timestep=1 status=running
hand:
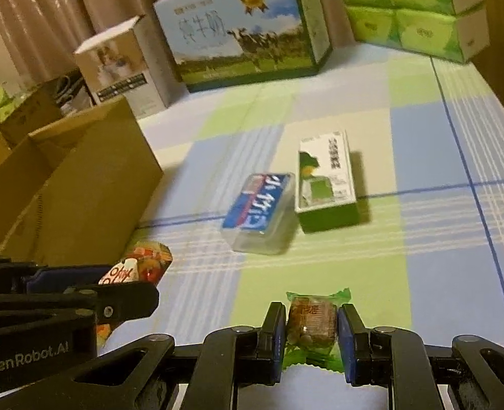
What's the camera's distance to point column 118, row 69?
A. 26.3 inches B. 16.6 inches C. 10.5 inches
A.
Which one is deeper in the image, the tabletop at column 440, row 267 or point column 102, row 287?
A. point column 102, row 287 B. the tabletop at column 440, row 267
B.
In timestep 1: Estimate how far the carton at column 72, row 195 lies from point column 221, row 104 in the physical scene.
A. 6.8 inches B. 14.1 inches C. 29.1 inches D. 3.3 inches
B.
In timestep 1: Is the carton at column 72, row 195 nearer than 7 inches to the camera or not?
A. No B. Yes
A.
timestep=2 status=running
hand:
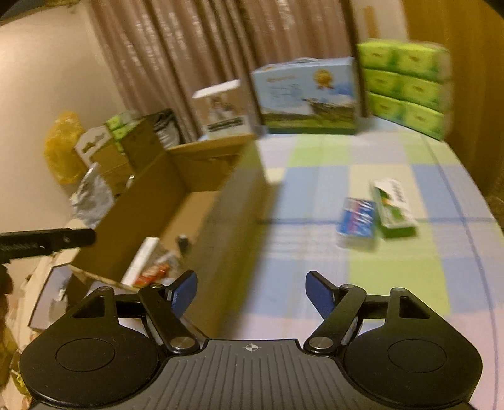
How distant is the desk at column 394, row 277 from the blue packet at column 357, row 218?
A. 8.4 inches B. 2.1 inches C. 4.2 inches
C.
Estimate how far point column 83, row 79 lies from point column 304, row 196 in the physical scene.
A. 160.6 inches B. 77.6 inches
B.
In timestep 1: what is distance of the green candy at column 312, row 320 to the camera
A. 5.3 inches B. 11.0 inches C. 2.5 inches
A.
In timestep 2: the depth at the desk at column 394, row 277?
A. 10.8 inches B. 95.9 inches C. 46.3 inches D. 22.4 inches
A.
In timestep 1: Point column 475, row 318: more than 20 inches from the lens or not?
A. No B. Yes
A.
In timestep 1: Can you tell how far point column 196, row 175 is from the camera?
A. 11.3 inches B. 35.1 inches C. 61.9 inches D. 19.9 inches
D.
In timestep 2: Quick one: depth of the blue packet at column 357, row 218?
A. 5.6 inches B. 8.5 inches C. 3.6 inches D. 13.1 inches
D.
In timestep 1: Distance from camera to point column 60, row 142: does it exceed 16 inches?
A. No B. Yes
B.
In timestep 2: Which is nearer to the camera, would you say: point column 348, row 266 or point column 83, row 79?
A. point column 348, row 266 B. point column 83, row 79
A.
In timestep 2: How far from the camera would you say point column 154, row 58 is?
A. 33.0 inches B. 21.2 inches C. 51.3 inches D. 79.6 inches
C.
